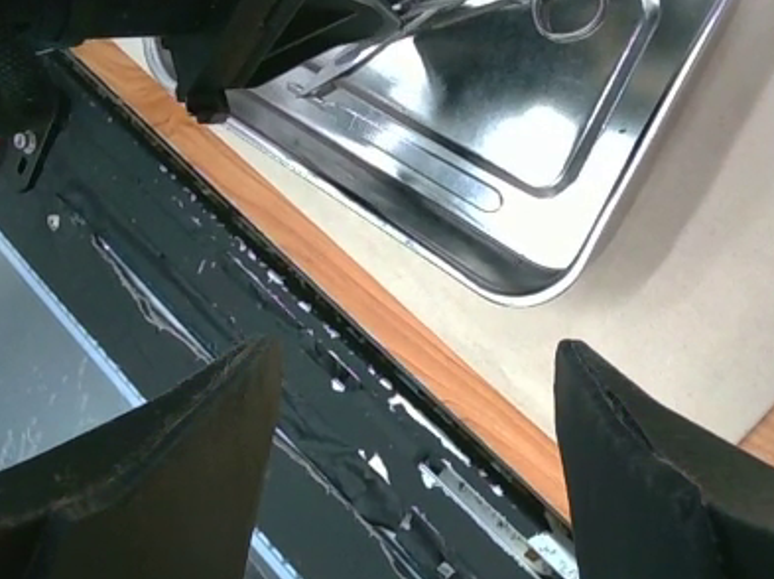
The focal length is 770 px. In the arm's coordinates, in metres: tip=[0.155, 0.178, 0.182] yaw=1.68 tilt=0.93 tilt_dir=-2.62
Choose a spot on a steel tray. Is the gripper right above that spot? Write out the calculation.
Steel tray: at (489, 144)
Spot straight below the gripper: (634, 293)
Offset right in the image ≈ -0.062 m
Offset up in the image ≈ 0.059 m
Image right, in the arm's axes = (cos(yaw), sin(yaw)) = (cos(1.68), sin(1.68)) = (-0.109, 0.994)
Image up, in the arm's axes = (-sin(yaw), cos(yaw)) = (-0.994, -0.109)
Move = offset right × image right + offset up × image up = -0.062 × (-0.109, 0.994) + 0.059 × (-0.994, -0.109) = (-0.052, -0.068) m
Goal = tip + move = (0.155, 0.178) + (-0.052, -0.068) = (0.103, 0.110) m
Distance to move = √((-0.052)² + (-0.068)²) = 0.086 m
Lined up (within 0.02 m)? 0.086 ≥ 0.02, so no
